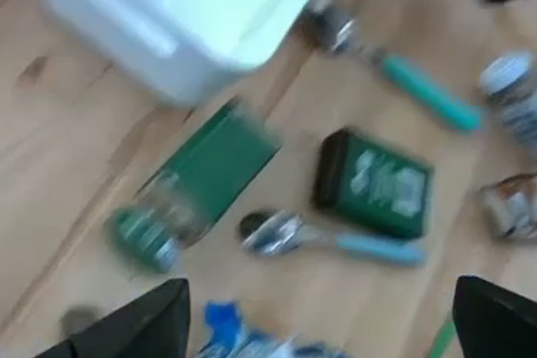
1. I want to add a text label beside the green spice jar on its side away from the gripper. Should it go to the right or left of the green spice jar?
Left
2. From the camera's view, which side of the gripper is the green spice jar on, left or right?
Left
